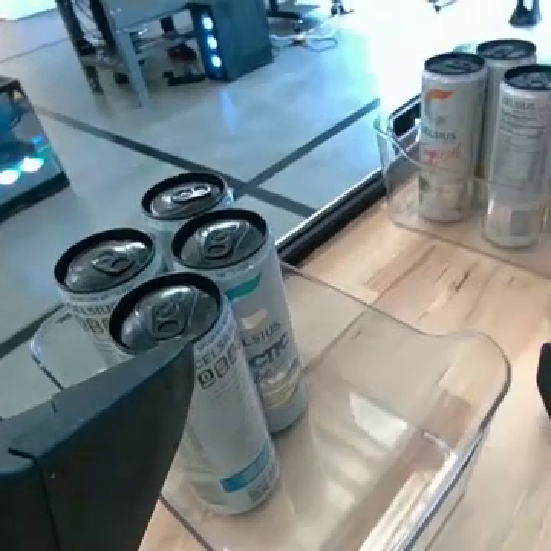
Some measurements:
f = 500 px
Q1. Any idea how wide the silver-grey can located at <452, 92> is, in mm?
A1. 54 mm

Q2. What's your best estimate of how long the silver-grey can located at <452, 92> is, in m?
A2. 0.160 m

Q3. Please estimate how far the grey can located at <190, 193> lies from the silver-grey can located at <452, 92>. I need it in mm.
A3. 254 mm

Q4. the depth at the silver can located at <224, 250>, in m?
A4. 0.274 m

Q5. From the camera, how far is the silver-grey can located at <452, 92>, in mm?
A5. 435 mm

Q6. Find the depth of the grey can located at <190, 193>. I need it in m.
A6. 0.321 m

